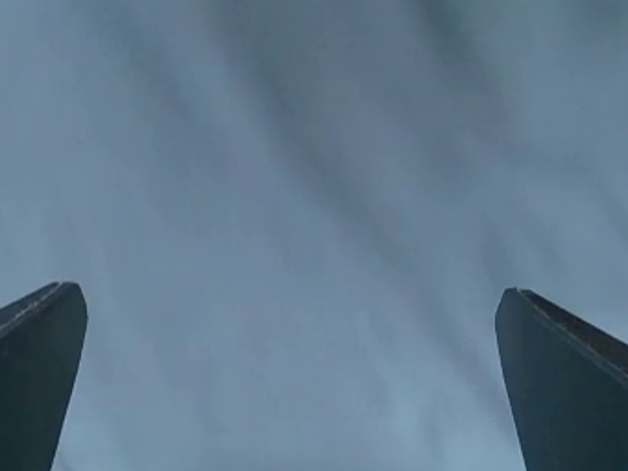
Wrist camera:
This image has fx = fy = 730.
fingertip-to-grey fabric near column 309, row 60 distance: 0.07 m
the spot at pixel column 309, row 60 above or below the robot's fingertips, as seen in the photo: above
